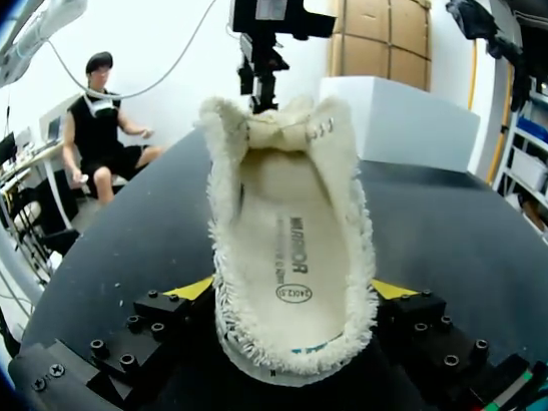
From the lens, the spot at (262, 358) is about 6.6 centimeters away.
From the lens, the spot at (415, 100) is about 26.6 centimeters away.
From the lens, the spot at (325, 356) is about 6.5 centimeters away.
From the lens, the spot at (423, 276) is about 12.4 centimeters away.
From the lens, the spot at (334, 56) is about 107.0 centimeters away.
